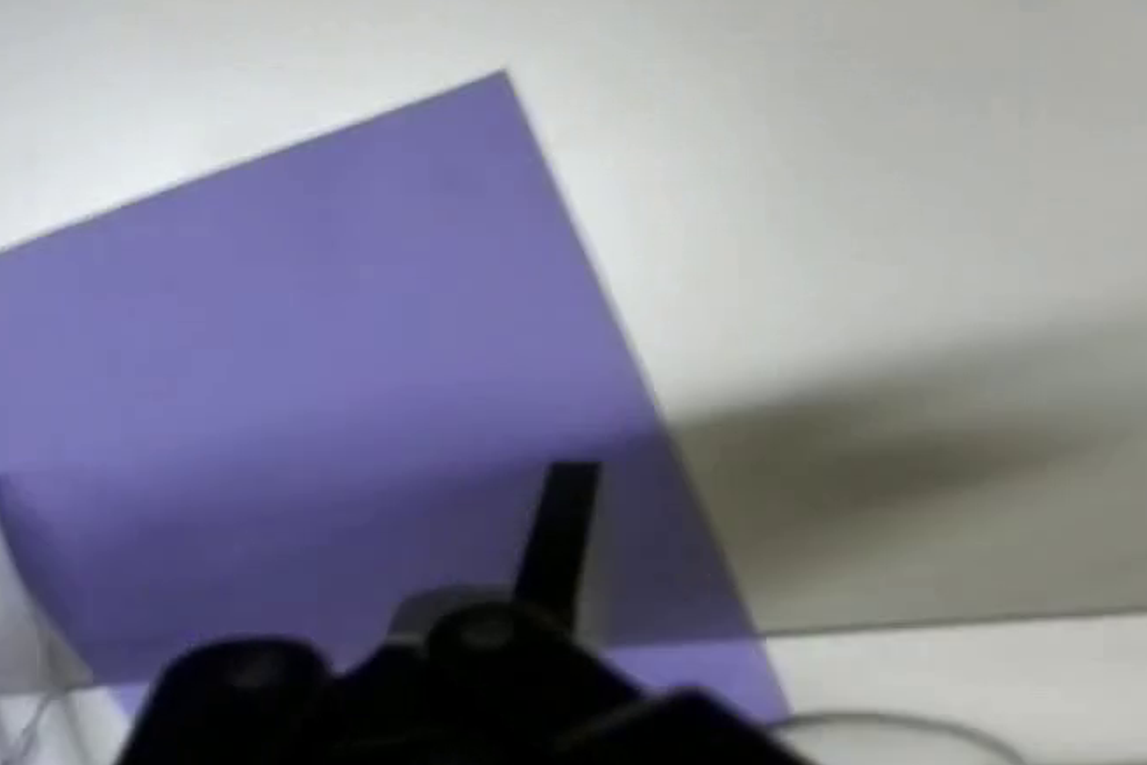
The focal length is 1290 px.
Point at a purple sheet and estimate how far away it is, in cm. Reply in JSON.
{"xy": [288, 328], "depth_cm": 47.3}
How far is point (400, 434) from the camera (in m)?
0.497
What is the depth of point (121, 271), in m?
0.456
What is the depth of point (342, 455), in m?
0.499
